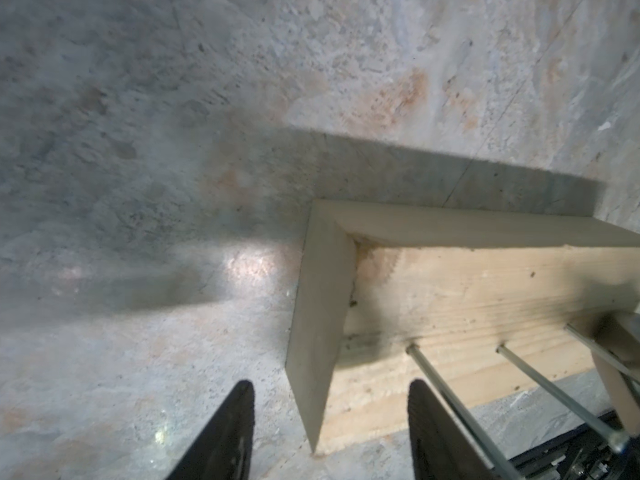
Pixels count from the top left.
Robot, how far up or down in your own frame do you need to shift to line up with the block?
up 0.022 m
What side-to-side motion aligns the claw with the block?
right 0.043 m
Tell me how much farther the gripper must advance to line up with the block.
approx. 0.022 m
